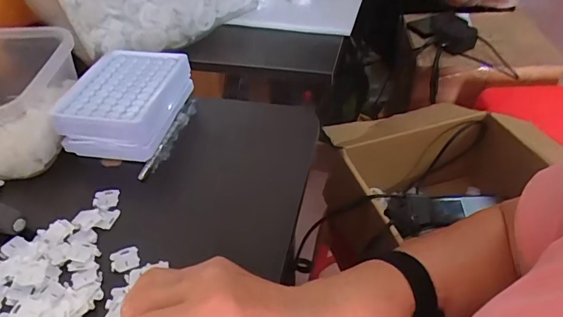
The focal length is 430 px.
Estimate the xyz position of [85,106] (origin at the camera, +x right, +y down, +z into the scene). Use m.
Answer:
(-0.192, -0.051, 0.415)

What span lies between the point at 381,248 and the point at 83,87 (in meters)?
0.416

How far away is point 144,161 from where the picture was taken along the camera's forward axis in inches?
16.59

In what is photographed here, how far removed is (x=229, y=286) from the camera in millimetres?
247

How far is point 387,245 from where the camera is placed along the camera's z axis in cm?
57.3

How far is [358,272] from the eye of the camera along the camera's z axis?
32.7 cm

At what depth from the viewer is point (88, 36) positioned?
522mm

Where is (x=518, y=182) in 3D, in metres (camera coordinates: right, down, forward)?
(0.455, 0.046, 0.845)

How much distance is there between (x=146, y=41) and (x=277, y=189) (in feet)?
0.935

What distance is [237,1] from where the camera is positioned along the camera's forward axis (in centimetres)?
59.3

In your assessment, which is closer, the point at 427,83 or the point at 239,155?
the point at 239,155

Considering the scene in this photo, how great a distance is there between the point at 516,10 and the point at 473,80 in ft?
2.203

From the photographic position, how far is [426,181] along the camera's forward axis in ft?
2.677

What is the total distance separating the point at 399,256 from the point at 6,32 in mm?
454

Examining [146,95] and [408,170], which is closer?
[146,95]

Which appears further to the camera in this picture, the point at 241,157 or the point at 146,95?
the point at 241,157

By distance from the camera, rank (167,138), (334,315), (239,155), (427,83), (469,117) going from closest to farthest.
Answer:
(334,315), (167,138), (239,155), (469,117), (427,83)

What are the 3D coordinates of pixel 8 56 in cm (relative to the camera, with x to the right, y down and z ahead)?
(-41.0, -15.3, 63.1)

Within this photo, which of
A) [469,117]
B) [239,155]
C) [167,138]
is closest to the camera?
[167,138]

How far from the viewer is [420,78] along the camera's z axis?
117.5cm

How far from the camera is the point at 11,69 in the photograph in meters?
0.618

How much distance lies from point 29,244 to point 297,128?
32.7cm

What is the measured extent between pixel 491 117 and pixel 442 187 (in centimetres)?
15.7
